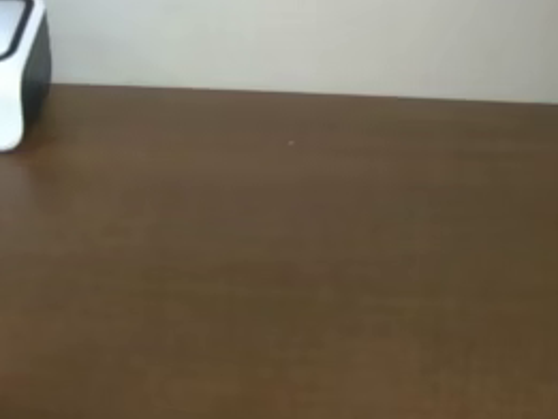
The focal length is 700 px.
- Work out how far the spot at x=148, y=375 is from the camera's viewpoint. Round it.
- The distance from the camera to the spot at x=148, y=375 is 33 centimetres.
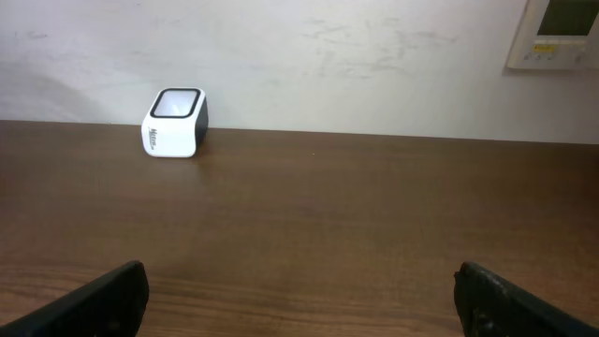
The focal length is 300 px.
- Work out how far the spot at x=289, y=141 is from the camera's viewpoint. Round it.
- The distance from the camera to the spot at x=289, y=141 is 59 centimetres.
